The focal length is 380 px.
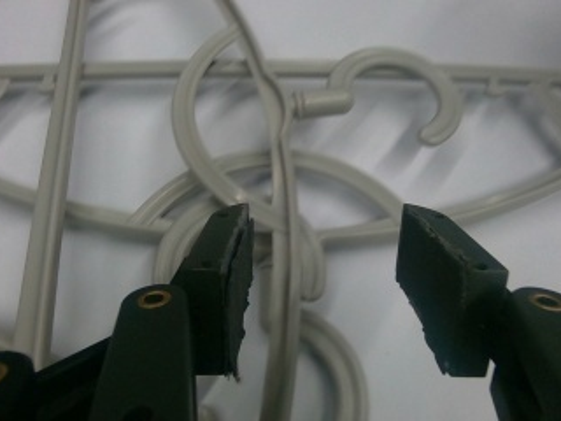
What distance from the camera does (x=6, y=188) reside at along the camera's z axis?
0.178m

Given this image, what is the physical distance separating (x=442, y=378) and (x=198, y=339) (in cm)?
11.3

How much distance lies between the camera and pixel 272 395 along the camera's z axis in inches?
5.48

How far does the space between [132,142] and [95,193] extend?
0.107 feet

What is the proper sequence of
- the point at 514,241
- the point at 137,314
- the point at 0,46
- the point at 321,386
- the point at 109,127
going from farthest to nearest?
the point at 0,46 → the point at 109,127 → the point at 514,241 → the point at 321,386 → the point at 137,314

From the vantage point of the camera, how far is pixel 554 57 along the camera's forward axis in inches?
9.25

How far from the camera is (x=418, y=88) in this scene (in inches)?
8.61

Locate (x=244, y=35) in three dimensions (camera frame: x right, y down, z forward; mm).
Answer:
(-22, -106, 231)

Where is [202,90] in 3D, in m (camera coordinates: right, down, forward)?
(-0.044, -0.067, 0.215)

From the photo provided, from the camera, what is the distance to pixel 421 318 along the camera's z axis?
0.088 m

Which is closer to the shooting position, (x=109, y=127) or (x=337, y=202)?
(x=337, y=202)

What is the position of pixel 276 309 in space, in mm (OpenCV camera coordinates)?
(-2, 39, 148)

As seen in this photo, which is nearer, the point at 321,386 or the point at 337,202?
the point at 321,386

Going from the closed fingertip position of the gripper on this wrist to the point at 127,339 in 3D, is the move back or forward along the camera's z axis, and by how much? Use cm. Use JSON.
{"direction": "back", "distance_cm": 5.3}

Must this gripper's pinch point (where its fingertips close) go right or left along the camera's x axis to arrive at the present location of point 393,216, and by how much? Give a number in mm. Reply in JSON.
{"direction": "right", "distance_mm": 37}

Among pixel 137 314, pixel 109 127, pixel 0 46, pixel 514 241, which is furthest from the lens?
pixel 0 46

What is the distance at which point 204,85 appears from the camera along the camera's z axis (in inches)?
8.54

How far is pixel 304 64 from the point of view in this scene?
0.672 ft

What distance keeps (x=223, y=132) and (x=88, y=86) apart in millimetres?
83

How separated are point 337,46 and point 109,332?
0.657 ft

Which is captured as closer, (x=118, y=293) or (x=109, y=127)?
(x=118, y=293)

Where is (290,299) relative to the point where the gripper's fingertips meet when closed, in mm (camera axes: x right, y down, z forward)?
(-10, 27, 35)

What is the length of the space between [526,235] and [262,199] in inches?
4.95

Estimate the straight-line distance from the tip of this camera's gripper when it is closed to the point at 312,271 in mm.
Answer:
47

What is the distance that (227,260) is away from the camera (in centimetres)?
7.9

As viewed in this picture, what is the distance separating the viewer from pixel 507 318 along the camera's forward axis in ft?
0.219

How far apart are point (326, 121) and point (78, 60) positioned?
0.140m
